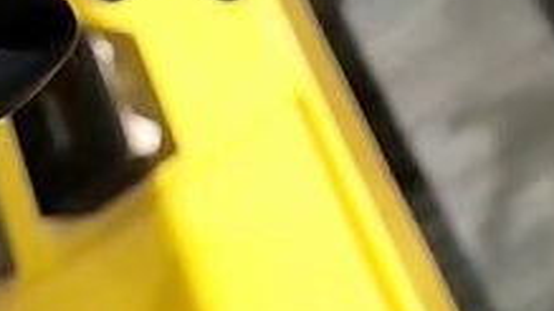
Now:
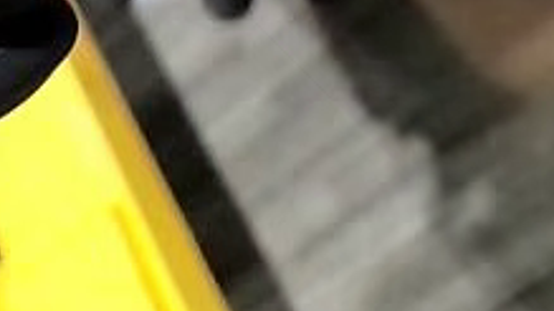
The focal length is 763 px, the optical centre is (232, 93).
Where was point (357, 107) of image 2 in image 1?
[542, 24]
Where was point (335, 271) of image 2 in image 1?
[503, 198]
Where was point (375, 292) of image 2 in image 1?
[549, 221]
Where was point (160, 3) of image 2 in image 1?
out of view
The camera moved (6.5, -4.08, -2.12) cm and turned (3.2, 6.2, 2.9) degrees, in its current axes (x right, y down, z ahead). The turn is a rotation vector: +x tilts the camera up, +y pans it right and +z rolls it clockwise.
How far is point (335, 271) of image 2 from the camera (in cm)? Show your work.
In image 1: (503, 198)
Lens distortion: small
With the camera's turn undone = (503, 198) rotated by (-3.2, -6.2, -2.9) degrees = (421, 226)
Parallax in x = 421 − 335 = 86 px
Pixels from centre = 421 − 232 = 189 px
Depth = (focal length × move right − pixels from centre × move ahead) / parallax = (763 × 6.5 − 189 × (-2.12)) / 86 = (4959.5 − (-400.68)) / 86 = 5360.18 / 86 = 62.3 cm
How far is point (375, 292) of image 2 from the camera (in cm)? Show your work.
In image 1: (549, 221)
Lens distortion: small
With the camera's turn undone = (549, 221) rotated by (-3.2, -6.2, -2.9) degrees = (466, 246)
Parallax in x = 466 − 375 = 91 px
Pixels from centre = 466 − 232 = 234 px
Depth = (focal length × move right − pixels from centre × move ahead) / parallax = (763 × 6.5 − 234 × (-2.12)) / 91 = (4959.5 − (-496.08)) / 91 = 5455.58 / 91 = 60.0 cm
